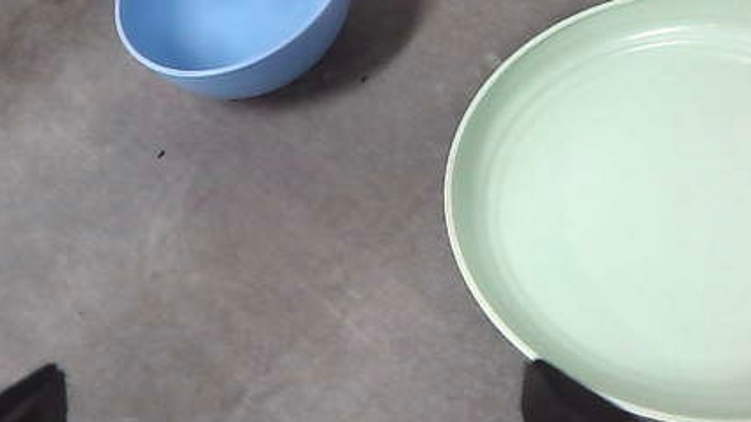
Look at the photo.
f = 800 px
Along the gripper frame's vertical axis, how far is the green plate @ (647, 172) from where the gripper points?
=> down: 4.7 cm
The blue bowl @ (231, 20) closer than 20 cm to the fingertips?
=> no
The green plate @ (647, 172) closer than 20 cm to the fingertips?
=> no
